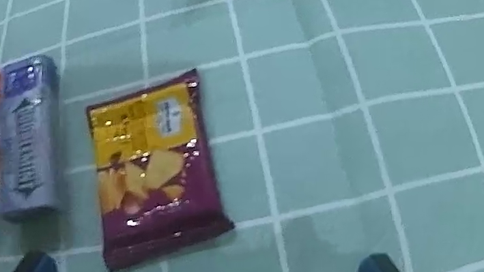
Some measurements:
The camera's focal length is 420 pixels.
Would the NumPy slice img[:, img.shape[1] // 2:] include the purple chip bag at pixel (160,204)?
No.

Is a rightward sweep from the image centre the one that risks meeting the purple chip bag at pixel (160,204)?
No.

